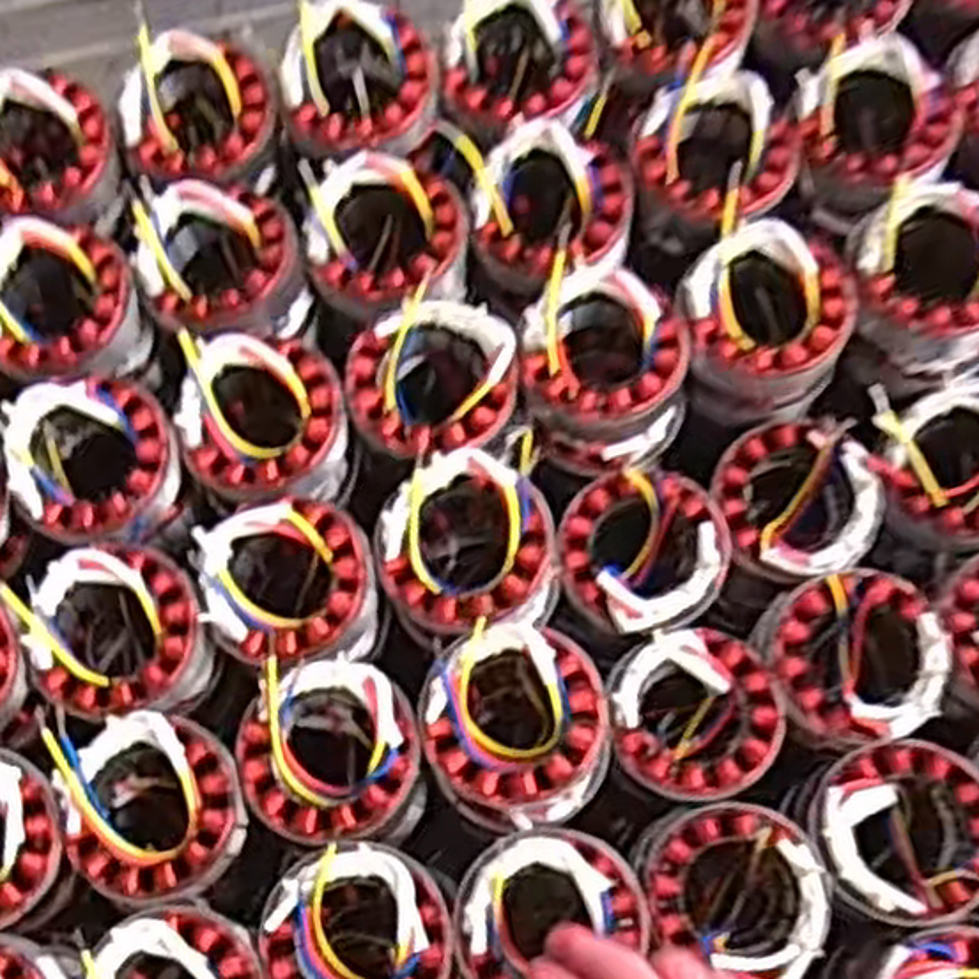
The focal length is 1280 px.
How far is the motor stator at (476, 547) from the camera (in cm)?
64.3
